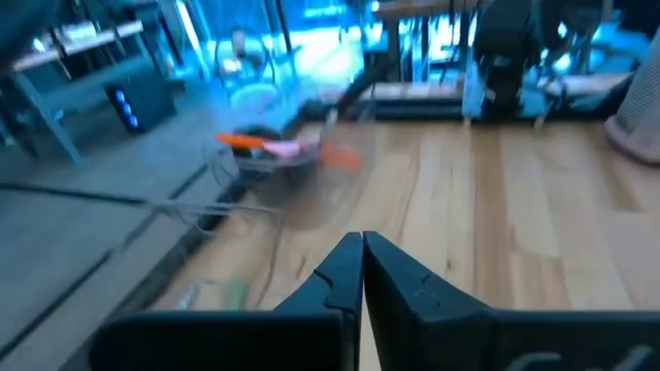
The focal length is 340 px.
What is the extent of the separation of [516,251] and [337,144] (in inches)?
11.20

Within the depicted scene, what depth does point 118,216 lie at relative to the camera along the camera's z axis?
2165 mm

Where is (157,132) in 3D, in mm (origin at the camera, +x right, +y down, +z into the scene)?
(-1734, -561, 3292)

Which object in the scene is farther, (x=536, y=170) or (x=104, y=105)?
(x=104, y=105)

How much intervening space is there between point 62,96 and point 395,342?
3.78 m

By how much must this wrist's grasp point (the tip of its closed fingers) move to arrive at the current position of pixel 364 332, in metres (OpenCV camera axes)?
(0.019, 0.108, 0.187)

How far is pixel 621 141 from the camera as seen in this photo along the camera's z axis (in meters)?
0.42

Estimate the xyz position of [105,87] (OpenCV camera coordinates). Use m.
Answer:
(-2.142, -0.964, 3.127)

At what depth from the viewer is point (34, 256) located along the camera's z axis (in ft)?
6.50

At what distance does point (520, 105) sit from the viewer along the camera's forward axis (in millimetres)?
532

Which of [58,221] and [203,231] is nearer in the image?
[203,231]

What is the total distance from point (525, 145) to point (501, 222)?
0.18 meters

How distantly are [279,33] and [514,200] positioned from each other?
4.84m

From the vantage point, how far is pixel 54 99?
284.9cm

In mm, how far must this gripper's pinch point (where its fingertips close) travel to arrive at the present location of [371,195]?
349

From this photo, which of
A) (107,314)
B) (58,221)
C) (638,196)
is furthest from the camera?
(58,221)

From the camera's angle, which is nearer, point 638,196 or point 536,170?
point 638,196

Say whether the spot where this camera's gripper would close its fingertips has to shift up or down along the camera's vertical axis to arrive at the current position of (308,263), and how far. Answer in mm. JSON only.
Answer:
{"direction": "down", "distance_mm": 64}

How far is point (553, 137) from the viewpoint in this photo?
19.40 inches

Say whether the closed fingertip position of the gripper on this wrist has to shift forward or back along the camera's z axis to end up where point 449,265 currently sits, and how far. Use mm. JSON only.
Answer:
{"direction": "forward", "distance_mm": 231}

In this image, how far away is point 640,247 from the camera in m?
0.32

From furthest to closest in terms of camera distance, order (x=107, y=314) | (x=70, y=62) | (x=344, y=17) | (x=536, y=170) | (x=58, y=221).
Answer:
(x=344, y=17)
(x=70, y=62)
(x=58, y=221)
(x=536, y=170)
(x=107, y=314)

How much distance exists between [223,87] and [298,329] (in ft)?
14.86

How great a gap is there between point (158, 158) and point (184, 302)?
2.78 metres

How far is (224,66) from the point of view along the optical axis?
13.394 feet

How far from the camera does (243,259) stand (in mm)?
397

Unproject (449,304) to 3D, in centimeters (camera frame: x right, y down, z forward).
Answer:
(2.1, 2.1, 6.1)
